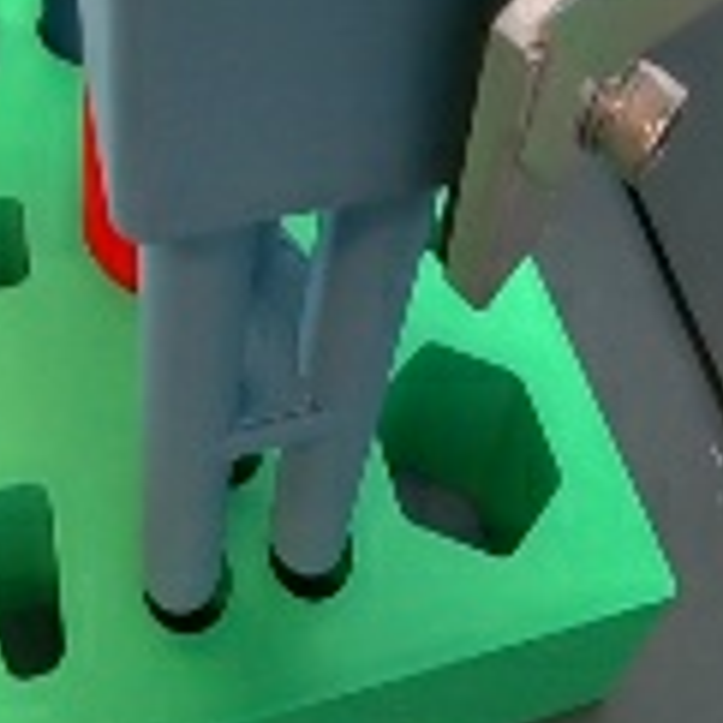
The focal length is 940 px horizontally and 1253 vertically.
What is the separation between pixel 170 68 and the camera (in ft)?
0.388

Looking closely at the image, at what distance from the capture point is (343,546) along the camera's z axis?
0.804 ft

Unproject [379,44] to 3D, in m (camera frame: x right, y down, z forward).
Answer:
(0.002, -0.033, 0.126)

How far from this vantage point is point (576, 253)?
383 millimetres

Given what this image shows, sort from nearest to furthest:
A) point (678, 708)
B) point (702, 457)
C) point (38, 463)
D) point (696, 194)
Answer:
point (38, 463)
point (678, 708)
point (702, 457)
point (696, 194)

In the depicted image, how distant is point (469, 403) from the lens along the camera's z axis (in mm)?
292

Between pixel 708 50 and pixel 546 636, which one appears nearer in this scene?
pixel 546 636

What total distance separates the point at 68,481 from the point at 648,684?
0.592 feet

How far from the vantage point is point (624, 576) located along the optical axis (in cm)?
25.5

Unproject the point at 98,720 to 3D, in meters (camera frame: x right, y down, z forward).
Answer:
(-0.058, 0.060, 0.208)

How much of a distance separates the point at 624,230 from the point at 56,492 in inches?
10.11

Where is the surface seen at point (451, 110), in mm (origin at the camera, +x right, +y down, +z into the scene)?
(13, -28, 139)

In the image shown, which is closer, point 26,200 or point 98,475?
point 98,475

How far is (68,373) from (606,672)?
16.2 cm

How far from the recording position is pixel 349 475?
21.5cm

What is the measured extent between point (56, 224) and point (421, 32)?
174mm

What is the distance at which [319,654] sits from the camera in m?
0.227

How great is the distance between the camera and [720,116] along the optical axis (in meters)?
0.387

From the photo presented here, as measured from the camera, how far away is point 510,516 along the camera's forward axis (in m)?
0.295

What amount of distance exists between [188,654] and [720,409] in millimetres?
225

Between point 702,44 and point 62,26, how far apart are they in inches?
10.47

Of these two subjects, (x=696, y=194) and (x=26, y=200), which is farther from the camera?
(x=696, y=194)

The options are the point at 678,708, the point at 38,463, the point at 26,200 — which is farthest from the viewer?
the point at 678,708
